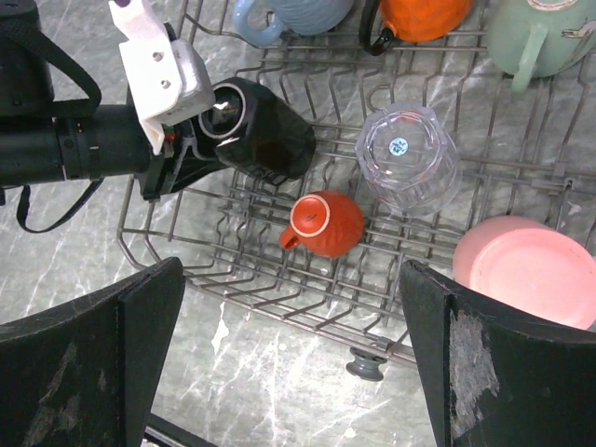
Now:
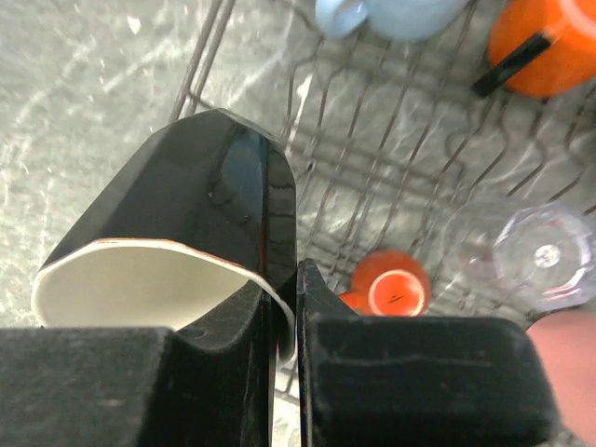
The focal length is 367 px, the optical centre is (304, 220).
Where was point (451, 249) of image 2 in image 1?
hidden
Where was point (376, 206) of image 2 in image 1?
[320, 163]
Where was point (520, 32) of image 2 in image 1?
out of view
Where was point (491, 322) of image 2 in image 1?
on the gripper
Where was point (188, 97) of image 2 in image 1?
hidden
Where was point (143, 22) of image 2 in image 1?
hidden
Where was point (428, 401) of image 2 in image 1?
on the gripper
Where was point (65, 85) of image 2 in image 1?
hidden
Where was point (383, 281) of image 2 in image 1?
[298, 205]
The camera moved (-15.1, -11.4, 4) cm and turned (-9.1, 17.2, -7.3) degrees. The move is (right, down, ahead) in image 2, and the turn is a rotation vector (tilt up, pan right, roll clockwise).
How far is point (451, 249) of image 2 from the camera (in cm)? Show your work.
Match in image 1: hidden, so can't triangulate
Depth by eye ≈ 32.3 cm
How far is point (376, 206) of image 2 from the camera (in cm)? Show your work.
Match in image 1: (320, 163)
Lens distortion: small
With the camera's turn undone = (320, 163) rotated by (9.1, -17.2, 7.3) degrees = (218, 94)
Disparity in x = 218 − 376 = -158 px
Pixels from centre = 218 − 304 = -86 px
Depth = (focal length × move right − pixels from centre × move ahead) / disparity = (367 × (-15.1) − (-86) × 4) / (-158) = (-5541.7 − (-344)) / (-158) = -5197.7 / (-158) = 32.9 cm
